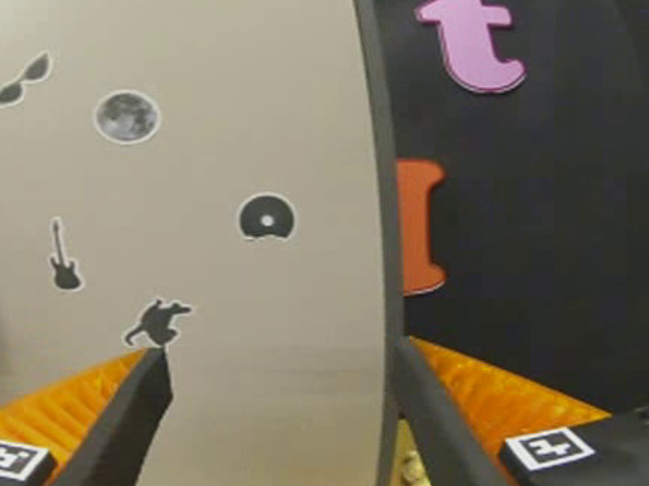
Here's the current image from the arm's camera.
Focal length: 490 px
Input: For this image, determine the depth of the spot at pixel [595, 115]. Answer in a sentence.
Output: The range from the camera to the spot at pixel [595, 115] is 0.992 m.
Input: Give me the depth of the spot at pixel [551, 470]. Answer in a sentence.
Output: The spot at pixel [551, 470] appears at a camera distance of 0.080 m.
Input: distance camera the spot at pixel [524, 50]
Answer in a sentence.
Output: From the lens, the spot at pixel [524, 50] is about 0.980 m away.
Input: Estimate the distance from the camera to the spot at pixel [467, 211]. Answer in a sentence.
Output: The distance between the lens and the spot at pixel [467, 211] is 0.980 m.
Input: Estimate the true distance between the spot at pixel [560, 75] and the spot at pixel [497, 116]. Answer in a sentence.
Output: The Euclidean distance from the spot at pixel [560, 75] to the spot at pixel [497, 116] measures 0.217 m.
